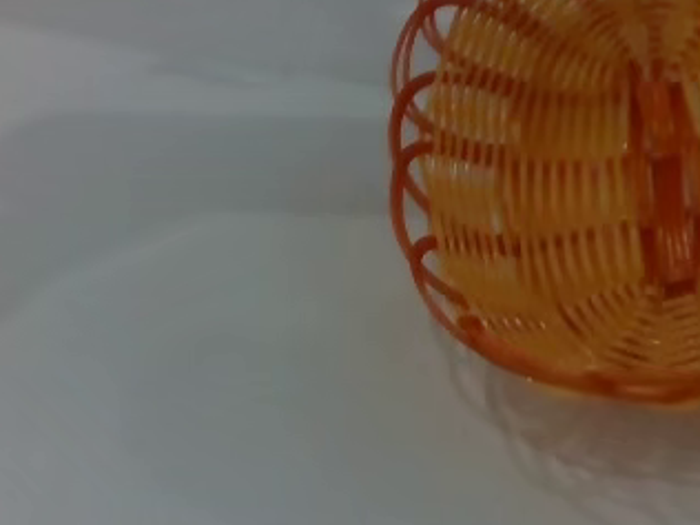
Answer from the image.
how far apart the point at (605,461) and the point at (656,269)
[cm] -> Around 6.0 centimeters, point to point.
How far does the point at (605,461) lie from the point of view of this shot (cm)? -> Somewhere near 32.4 centimeters.
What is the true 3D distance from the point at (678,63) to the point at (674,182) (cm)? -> My estimate is 3.5 centimeters.
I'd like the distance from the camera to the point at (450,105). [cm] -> The camera is 37.8 centimeters from the point at (450,105).
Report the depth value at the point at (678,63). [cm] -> About 37.7 centimeters from the camera.
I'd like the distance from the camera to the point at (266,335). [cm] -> Close to 37.6 centimeters.
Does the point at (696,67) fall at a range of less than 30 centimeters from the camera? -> no
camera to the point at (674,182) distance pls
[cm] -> I'd estimate 36.6 centimeters.
